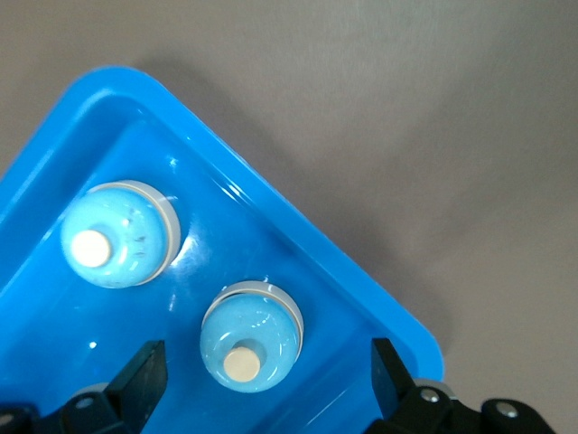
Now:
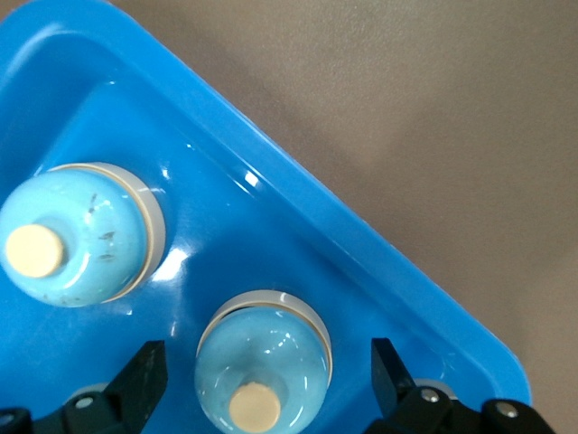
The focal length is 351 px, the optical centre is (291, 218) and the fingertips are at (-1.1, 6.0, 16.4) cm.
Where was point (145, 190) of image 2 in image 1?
[164, 199]
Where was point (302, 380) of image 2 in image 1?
[278, 347]
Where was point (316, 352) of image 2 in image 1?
[289, 328]
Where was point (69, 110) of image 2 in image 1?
[110, 142]
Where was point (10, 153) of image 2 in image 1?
[69, 174]
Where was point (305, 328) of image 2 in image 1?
[282, 311]
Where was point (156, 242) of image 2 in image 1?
[174, 241]
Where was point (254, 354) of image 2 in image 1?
[244, 327]
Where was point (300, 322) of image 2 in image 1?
[279, 306]
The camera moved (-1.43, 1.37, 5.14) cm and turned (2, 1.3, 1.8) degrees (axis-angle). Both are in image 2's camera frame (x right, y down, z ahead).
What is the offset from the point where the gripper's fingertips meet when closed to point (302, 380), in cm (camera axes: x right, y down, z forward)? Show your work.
Match in image 1: (278, 347)
Lens distortion: small
Corrected for the turn = (278, 347) rotated by (-2, -1.3, -1.8) degrees = (274, 362)
Disparity in x = 274 - 302 = -28 px
Pixels from centre = 274 - 291 = -17 px
Depth = (focal length * move right - pixels from centre * move ahead) / disparity = (351 * (-1.43) - (-17) * 5.14) / (-28) = (-501.93 - (-87.38)) / (-28) = -414.55 / (-28) = 14.8 cm
Right of the camera = (x - centre x) * depth / focal length = (302 - 291) * 14.8 / 351 = 0.5 cm
Down from the camera = (y - centre y) * depth / focal length = (380 - 218) * 14.8 / 351 = 6.8 cm
From the fingertips = (right, down, depth) - fingertips = (0.5, 6.8, 14.8) - (-1.1, 6.0, 16.4) = (1.6, 0.8, -1.6) cm
Between the fingers? yes
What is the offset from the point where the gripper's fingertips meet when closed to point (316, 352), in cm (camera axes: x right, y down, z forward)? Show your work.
Match in image 1: (289, 328)
Lens distortion: small
Corrected for the turn = (289, 328) rotated by (-2, -1.3, -1.8) degrees = (285, 342)
Disparity in x = 285 - 316 = -31 px
Pixels from centre = 285 - 291 = -6 px
Depth = (focal length * move right - pixels from centre * move ahead) / disparity = (351 * (-1.43) - (-6) * 5.14) / (-31) = (-501.93 - (-30.84)) / (-31) = -471.09 / (-31) = 15.2 cm
Right of the camera = (x - centre x) * depth / focal length = (316 - 291) * 15.2 / 351 = 1.1 cm
Down from the camera = (y - centre y) * depth / focal length = (352 - 218) * 15.2 / 351 = 5.8 cm
From the fingertips = (right, down, depth) - fingertips = (1.1, 5.8, 15.2) - (-1.1, 6.0, 16.4) = (2.2, -0.2, -1.2) cm
Between the fingers? maybe
